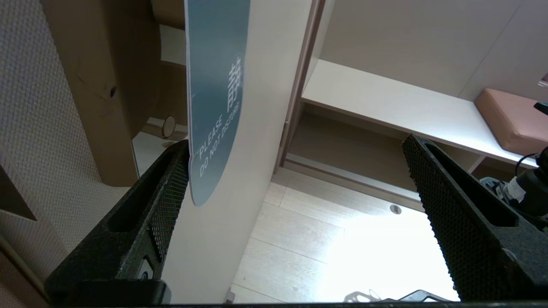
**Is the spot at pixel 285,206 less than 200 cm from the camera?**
yes

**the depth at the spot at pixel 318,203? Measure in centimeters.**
127.1 cm

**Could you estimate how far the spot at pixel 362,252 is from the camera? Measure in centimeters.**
112.1 cm

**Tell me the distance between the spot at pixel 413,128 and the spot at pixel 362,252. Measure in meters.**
0.540 m

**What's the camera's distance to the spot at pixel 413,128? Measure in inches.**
44.1 in

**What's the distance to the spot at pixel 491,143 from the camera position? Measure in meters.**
1.136 m

